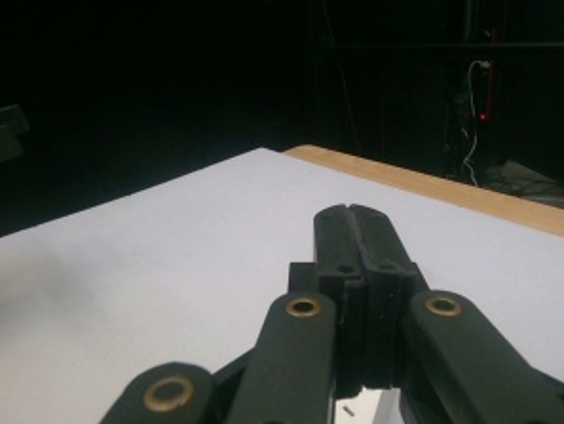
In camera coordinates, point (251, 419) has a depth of 49 mm.
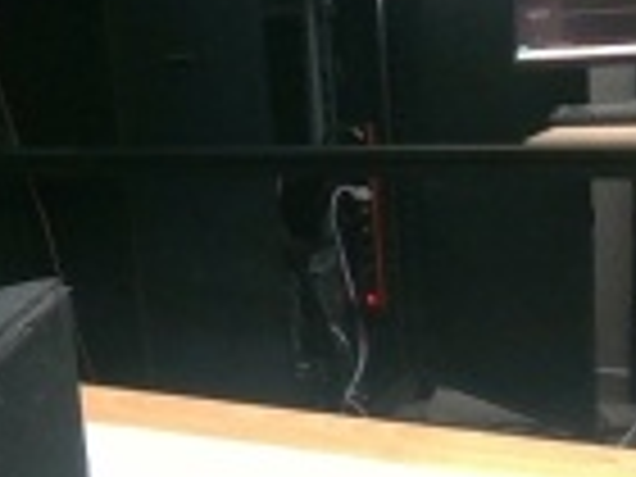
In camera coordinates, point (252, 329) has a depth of 1773 mm.
